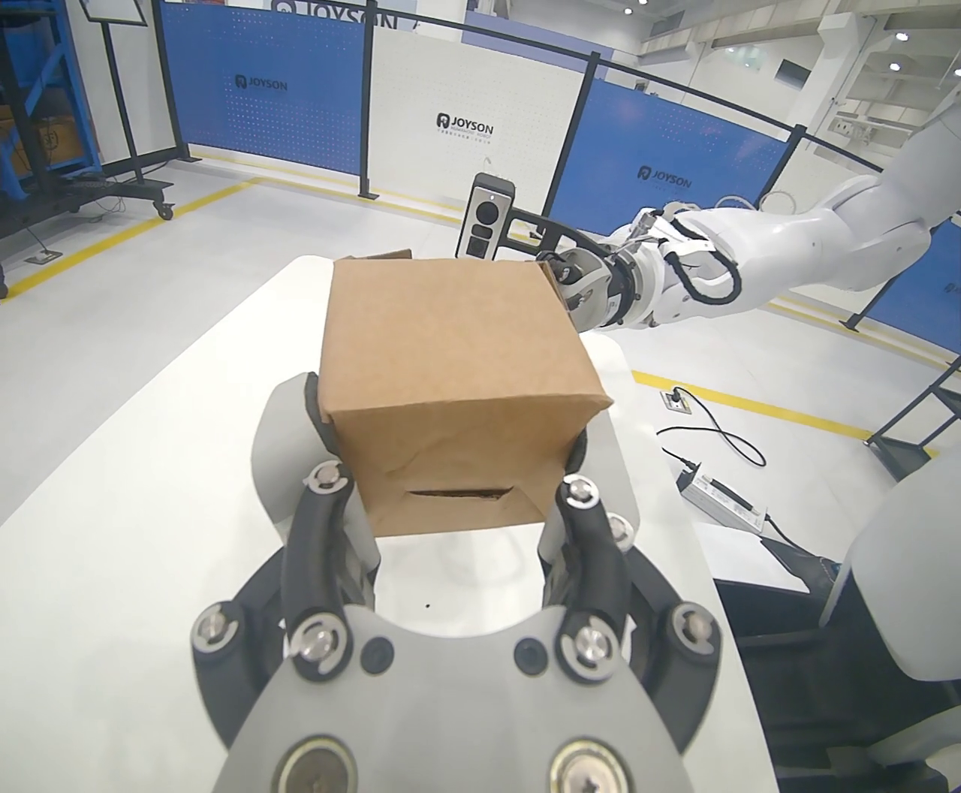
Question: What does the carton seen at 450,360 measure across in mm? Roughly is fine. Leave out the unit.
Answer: 78

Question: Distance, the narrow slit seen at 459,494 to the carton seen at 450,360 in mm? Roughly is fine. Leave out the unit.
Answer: 49

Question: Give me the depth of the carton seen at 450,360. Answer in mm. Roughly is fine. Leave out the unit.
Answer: 103

